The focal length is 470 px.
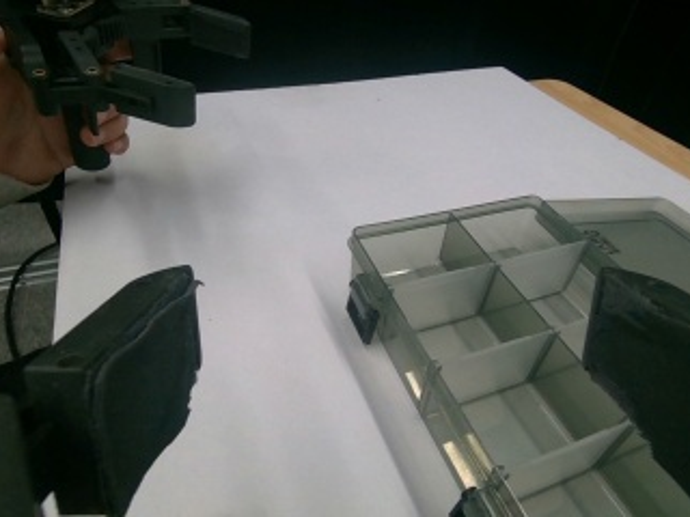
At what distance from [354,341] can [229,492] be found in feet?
0.321

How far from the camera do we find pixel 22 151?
313mm

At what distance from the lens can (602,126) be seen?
20.80 inches

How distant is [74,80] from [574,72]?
4.404ft

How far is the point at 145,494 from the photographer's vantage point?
192 mm

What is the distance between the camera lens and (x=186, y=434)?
0.213 metres

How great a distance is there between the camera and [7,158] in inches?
12.10

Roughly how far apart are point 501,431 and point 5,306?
48.29 inches

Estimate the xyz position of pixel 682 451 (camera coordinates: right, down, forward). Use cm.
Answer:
(5.2, 3.0, 7.1)

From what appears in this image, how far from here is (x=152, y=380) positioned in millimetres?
72

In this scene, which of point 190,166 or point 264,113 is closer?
point 190,166

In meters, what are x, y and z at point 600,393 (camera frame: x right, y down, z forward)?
(0.107, 0.057, 0.194)

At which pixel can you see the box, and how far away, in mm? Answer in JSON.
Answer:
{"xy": [477, 311], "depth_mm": 271}

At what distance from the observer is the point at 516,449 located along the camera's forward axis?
215 millimetres

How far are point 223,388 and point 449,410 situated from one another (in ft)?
0.363

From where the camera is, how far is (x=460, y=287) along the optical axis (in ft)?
0.820

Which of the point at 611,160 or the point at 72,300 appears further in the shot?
the point at 611,160

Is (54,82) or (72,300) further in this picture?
(72,300)
